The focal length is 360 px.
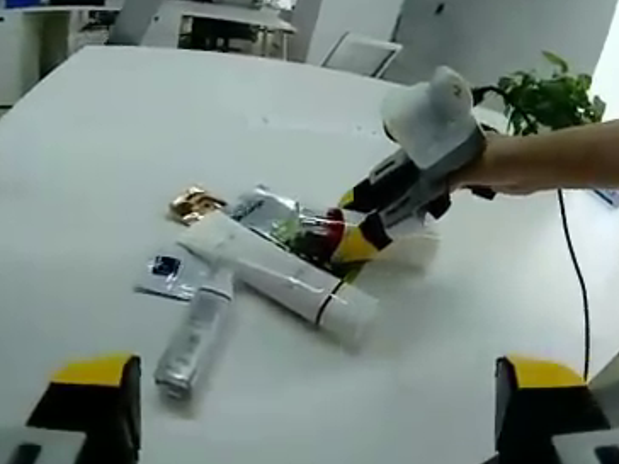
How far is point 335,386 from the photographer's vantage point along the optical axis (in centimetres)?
25.3

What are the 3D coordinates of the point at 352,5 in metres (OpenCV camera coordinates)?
(0.353, -1.867, 2.537)

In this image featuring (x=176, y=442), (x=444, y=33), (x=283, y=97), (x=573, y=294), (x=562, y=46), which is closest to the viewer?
(x=176, y=442)

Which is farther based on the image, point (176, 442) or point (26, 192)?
point (26, 192)

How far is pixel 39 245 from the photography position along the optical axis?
0.896ft

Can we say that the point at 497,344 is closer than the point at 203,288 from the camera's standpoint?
No

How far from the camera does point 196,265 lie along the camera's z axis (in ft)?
1.035

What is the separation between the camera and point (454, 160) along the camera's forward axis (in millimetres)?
276

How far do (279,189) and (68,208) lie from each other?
0.260 meters

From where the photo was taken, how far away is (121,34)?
165.6cm

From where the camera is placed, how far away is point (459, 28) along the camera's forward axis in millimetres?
2748

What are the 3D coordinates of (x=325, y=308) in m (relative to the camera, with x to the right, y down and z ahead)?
(0.013, 0.061, 0.283)

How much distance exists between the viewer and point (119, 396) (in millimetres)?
81

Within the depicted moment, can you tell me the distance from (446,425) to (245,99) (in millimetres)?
681

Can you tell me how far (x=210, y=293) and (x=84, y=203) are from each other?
0.202m

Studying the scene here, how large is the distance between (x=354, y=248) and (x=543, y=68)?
9.116 feet

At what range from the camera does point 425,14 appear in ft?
10.143

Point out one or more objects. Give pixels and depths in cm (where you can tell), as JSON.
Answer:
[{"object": "clear-and-white tube", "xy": [194, 333]}, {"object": "sachet", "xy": [279, 211], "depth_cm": 40.9}, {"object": "white tube", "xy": [279, 272], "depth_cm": 30.2}, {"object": "potted plant", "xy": [548, 102], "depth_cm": 79.9}]
